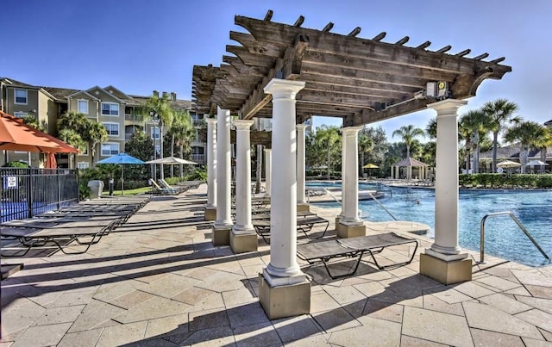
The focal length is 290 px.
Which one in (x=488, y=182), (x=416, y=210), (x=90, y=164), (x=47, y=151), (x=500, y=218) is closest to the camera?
(x=47, y=151)

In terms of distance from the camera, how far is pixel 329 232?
743 centimetres

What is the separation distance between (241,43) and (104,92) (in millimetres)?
35251

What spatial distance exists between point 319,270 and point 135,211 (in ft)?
25.8

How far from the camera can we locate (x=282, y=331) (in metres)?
3.13

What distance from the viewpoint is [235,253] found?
574 centimetres

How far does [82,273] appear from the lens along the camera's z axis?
473 cm

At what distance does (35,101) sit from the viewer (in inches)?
1063

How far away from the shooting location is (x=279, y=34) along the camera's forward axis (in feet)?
10.5

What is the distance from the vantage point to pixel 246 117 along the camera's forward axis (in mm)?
5957

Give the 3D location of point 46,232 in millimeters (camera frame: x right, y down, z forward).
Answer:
(-4564, 1182, 5688)

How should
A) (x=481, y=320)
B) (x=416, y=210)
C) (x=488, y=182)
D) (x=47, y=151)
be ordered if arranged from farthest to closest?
(x=488, y=182) > (x=416, y=210) > (x=47, y=151) > (x=481, y=320)

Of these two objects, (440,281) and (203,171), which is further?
(203,171)

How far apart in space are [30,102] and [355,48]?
33818 millimetres

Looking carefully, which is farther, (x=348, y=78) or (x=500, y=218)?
(x=500, y=218)

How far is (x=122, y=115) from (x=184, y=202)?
24757 mm

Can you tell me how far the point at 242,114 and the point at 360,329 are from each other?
14.7ft

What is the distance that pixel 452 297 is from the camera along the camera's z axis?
3.90 metres

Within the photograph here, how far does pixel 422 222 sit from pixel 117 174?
76.0 ft

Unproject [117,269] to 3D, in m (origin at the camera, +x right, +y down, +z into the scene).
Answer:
(-2.73, 1.65, 4.95)

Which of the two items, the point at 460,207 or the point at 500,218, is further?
the point at 460,207

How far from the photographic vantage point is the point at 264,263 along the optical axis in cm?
517

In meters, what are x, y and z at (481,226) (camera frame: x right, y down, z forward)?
(3.77, 0.98, 5.25)
